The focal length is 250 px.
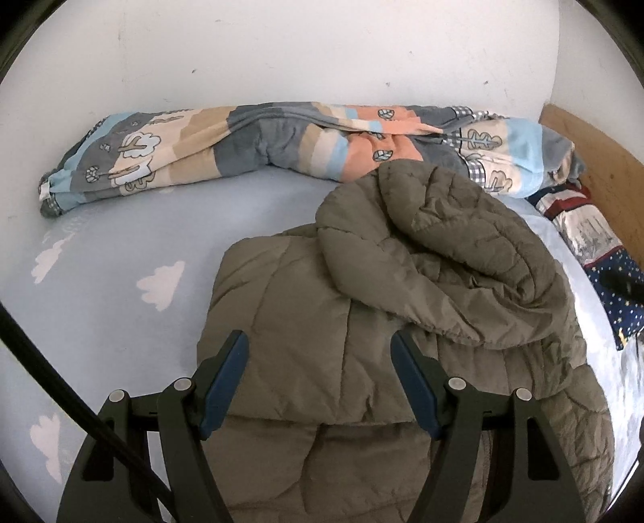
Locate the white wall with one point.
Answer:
(282,52)

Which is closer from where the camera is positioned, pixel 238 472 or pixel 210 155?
pixel 238 472

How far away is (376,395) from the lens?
5.68 inches

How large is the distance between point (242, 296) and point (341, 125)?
446mm

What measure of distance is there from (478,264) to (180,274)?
352 mm

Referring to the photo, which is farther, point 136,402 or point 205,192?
point 205,192

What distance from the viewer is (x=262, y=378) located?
154mm

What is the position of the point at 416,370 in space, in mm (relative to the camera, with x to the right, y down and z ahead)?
(36, 37, 82)

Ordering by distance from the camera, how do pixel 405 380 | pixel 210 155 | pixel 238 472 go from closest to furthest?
1. pixel 405 380
2. pixel 238 472
3. pixel 210 155

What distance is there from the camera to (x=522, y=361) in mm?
160

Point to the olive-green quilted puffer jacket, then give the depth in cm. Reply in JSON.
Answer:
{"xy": [322, 322], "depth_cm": 18.0}

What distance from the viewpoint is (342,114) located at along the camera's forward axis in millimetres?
516

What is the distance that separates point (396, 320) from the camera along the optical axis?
0.176 m

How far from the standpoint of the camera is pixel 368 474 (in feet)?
0.424

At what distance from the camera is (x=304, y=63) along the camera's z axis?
66.4cm

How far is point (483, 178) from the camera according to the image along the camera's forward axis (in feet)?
1.545

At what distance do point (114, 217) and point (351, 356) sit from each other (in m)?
0.553

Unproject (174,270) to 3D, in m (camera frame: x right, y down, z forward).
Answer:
(-0.205, 0.002, 0.309)

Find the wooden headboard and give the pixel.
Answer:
[604,161]

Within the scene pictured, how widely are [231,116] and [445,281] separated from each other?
1.722 ft
